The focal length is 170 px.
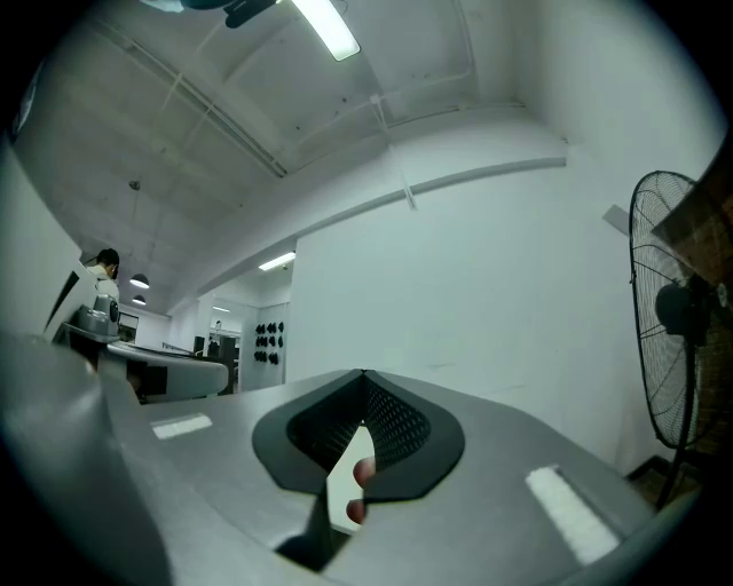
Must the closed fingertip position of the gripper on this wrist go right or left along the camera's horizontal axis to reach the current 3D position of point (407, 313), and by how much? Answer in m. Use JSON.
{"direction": "right", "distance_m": 0.214}

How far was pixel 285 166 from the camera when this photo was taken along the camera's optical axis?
1.938 meters

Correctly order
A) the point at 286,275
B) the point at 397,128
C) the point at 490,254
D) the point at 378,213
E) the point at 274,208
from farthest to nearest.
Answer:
the point at 286,275, the point at 274,208, the point at 397,128, the point at 378,213, the point at 490,254

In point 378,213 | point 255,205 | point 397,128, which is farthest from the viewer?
point 255,205

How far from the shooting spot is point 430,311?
816 millimetres

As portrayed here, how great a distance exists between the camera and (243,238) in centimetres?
206.4

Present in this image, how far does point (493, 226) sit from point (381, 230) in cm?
66.2

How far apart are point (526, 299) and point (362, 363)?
0.869 metres

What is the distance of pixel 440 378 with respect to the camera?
0.699 metres

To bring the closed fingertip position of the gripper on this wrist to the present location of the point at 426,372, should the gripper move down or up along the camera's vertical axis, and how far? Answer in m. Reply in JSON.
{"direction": "down", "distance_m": 0.342}

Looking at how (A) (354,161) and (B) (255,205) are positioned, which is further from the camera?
(B) (255,205)

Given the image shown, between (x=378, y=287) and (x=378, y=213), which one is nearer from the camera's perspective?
(x=378, y=287)

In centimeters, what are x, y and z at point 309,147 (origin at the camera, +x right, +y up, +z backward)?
(-69.5, 172.8, -172.7)

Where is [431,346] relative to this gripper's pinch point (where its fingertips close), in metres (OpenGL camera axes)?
(0.311, -0.223, -0.658)

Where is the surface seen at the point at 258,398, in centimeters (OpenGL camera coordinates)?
(-5.1, -5.2, -6.5)

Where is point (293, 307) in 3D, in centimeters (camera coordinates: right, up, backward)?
(-54.8, -14.8, -124.4)

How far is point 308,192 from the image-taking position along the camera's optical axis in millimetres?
1610

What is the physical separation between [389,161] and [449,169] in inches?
20.48

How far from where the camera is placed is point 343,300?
106.2 cm

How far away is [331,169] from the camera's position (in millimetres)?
1584

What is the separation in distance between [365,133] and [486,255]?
1.899 m

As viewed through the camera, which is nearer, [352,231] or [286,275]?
[352,231]

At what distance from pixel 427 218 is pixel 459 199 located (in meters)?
0.238

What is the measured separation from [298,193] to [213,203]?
93.89 inches

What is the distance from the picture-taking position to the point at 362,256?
43.29 inches

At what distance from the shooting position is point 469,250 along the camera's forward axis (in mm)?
816

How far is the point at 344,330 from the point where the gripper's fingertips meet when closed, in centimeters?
91.5
